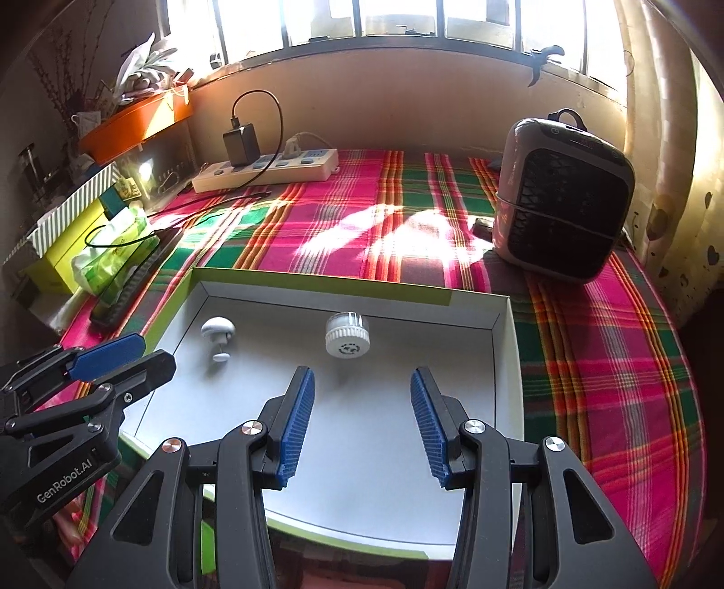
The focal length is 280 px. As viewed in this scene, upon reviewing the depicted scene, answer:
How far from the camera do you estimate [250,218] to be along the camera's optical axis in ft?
1.003

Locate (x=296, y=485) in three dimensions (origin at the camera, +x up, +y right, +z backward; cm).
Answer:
(-9.9, -3.5, -12.6)

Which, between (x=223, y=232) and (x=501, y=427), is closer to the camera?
(x=501, y=427)

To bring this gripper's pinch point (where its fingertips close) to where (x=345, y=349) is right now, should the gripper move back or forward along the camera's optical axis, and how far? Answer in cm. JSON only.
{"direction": "forward", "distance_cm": 3.8}

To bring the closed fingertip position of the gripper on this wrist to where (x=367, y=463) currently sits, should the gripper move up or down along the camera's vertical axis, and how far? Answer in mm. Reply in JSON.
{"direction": "down", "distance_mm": 49}

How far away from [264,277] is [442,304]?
123 millimetres

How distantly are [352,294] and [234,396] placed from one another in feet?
0.342

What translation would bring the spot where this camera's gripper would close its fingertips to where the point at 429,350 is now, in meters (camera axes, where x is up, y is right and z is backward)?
(0.006, 0.044, -0.045)

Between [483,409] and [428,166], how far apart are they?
1.173 feet

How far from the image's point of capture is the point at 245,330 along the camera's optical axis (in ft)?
0.642

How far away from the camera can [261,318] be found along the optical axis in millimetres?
202

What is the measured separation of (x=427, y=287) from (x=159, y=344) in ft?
0.644

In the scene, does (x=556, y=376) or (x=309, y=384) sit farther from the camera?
(x=556, y=376)

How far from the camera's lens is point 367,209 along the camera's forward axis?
29.6cm

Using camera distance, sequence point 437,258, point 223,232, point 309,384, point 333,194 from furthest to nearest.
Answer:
point 333,194 → point 223,232 → point 437,258 → point 309,384

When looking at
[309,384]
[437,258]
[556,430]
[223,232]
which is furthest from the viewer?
[223,232]

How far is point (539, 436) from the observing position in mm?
129

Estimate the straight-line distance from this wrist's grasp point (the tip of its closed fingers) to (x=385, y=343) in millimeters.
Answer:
55

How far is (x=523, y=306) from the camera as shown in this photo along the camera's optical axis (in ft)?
0.638

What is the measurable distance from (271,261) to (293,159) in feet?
0.704

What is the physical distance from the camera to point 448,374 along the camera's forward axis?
0.163 meters

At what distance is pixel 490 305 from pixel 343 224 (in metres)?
0.174

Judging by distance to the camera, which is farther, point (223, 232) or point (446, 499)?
point (223, 232)

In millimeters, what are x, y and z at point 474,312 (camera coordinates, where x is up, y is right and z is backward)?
(-6, 74, -171)

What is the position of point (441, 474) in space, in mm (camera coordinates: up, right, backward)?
(-49, 23, -67)

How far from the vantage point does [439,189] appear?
1.066 feet

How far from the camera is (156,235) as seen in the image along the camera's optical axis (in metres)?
0.312
